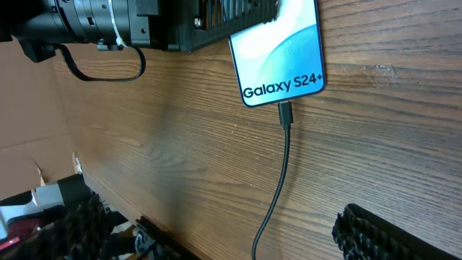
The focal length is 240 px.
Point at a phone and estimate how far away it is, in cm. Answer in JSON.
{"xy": [276, 49], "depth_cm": 20.8}
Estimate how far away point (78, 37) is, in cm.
18.1
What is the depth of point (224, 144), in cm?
31.4
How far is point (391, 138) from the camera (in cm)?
18.7
